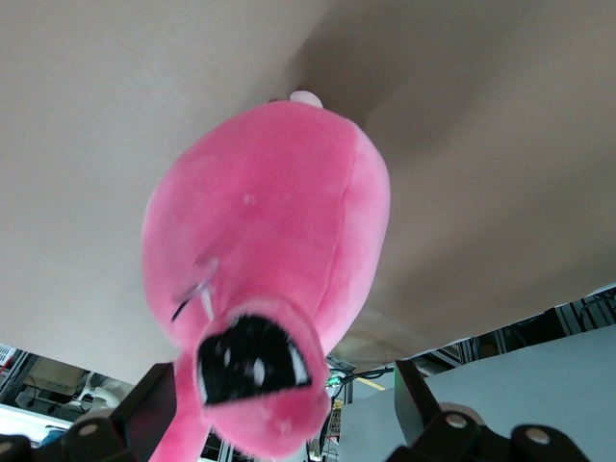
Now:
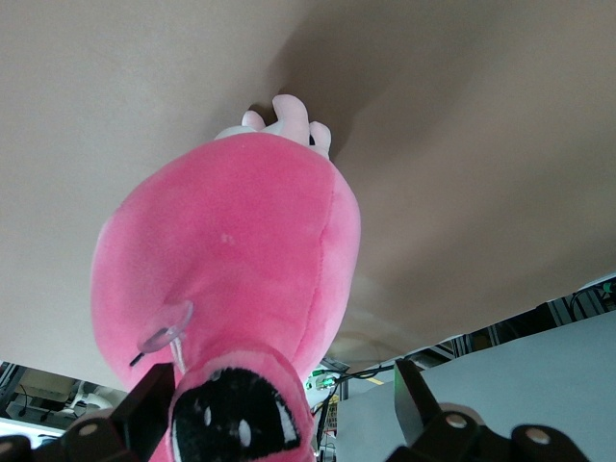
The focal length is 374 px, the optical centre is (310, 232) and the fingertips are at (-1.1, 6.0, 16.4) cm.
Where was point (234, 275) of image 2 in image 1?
[256, 234]
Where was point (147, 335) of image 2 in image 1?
[183, 290]
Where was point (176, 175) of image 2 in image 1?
[206, 145]
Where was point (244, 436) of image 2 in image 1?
[257, 376]
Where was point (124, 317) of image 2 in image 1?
[165, 277]
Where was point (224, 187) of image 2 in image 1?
[247, 151]
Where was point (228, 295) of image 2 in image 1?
[251, 253]
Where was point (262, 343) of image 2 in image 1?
[280, 294]
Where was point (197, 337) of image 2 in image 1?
[224, 291]
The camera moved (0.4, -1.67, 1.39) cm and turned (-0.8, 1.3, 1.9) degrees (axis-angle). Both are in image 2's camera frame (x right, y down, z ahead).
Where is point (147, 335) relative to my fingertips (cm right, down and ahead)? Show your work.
Same point in image 1: (183, 290)
Lens distortion: small
With the camera's turn undone = (183, 290) rotated by (0.8, -1.3, -1.9) degrees = (176, 289)
Parallax in y = 289 - 335 = -46 px
Pixels from centre = 289 - 232 = 57 px
Depth = (focal length * move down - pixels from centre * move ahead) / parallax = (374 * (-1.67) - 57 * 1.39) / (-46) = (-624.58 - 79.23) / (-46) = -703.81 / (-46) = 15.3 cm
Right of the camera = (x - centre x) * depth / focal length = (147 - 310) * 15.3 / 374 = -6.7 cm
Down from the camera = (y - centre y) * depth / focal length = (335 - 232) * 15.3 / 374 = 4.2 cm
From the fingertips = (right, down, depth) - fingertips = (-6.7, 4.2, 15.3) - (-1.1, 6.0, 16.4) = (-5.6, -1.8, -1.1) cm
Between the fingers? no
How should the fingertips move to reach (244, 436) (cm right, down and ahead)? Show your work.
Same point in image 1: (257, 376)
Lens distortion: small
With the camera's turn undone = (257, 376) rotated by (0.8, -1.3, -1.9) degrees = (253, 372)
Parallax in y = 372 - 436 = -64 px
Pixels from centre = 372 - 232 = 140 px
Depth = (focal length * move down - pixels from centre * move ahead) / parallax = (374 * (-1.67) - 140 * 1.39) / (-64) = (-624.58 - 194.6) / (-64) = -819.18 / (-64) = 12.8 cm
Right of the camera = (x - centre x) * depth / focal length = (244 - 310) * 12.8 / 374 = -2.3 cm
Down from the camera = (y - centre y) * depth / focal length = (436 - 232) * 12.8 / 374 = 7.0 cm
From the fingertips = (right, down, depth) - fingertips = (-2.3, 7.0, 12.8) - (-1.1, 6.0, 16.4) = (-1.2, 1.0, -3.6) cm
Between the fingers? maybe
